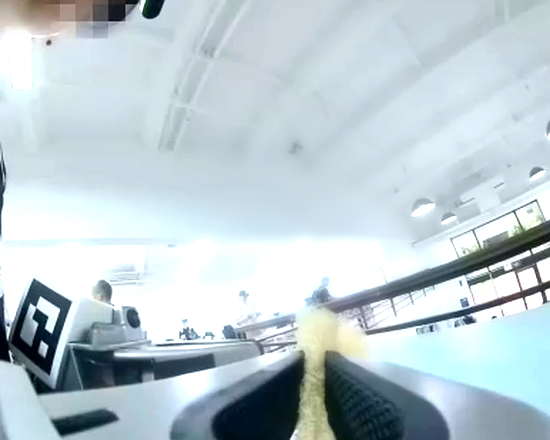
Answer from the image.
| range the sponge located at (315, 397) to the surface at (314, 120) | 3.7 m |
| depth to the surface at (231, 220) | 3.1 m |
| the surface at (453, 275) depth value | 0.7 m |
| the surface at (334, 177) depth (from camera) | 4.9 m |
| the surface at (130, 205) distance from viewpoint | 2.3 m |
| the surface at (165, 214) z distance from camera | 2.6 m |
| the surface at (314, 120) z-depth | 3.3 m |
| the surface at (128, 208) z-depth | 2.3 m |
